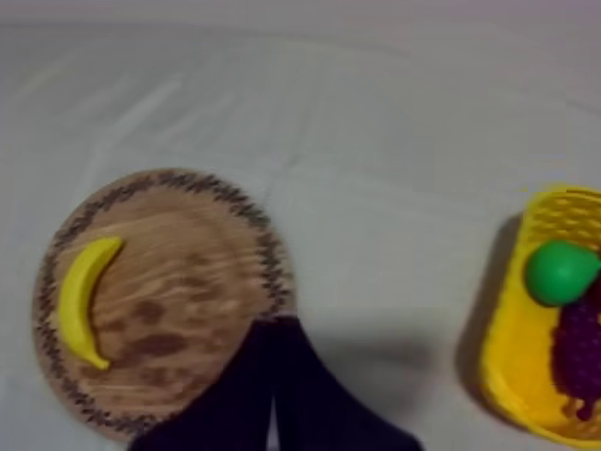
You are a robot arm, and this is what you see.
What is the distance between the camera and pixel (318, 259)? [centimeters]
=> 47 cm
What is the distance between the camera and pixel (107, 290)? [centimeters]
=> 48 cm
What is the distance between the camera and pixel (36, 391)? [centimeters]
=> 44 cm
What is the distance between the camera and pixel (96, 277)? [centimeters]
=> 47 cm
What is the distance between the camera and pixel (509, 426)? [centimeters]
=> 39 cm
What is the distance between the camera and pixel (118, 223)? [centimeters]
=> 51 cm
